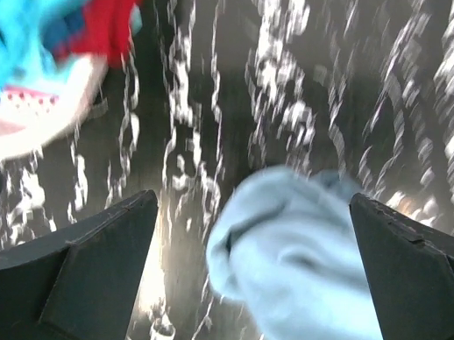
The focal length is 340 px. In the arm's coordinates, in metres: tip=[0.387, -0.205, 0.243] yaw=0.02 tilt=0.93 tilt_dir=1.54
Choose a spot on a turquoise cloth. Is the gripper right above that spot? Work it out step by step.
Turquoise cloth: pixel (283, 255)
Spot straight below the gripper: (241, 191)
Error right in the image ≈ 0.037 m
Error up in the image ≈ -0.055 m
Image right, in the arm's axes = (cos(yaw), sin(yaw)) = (cos(0.02), sin(0.02)) = (1.000, 0.020)
Image up, in the arm's axes = (-sin(yaw), cos(yaw)) = (-0.020, 1.000)
Move = error right · image right + error up · image up = 0.037 · (1.000, 0.020) + (-0.055) · (-0.020, 1.000) = (0.038, -0.054) m
Target = tip + move = (0.387, -0.205) + (0.038, -0.054) = (0.425, -0.259) m
Length of the move = √(0.038² + (-0.054)²) = 0.066 m
Lined up (within 0.02 m)? 0.066 ≥ 0.02, so no
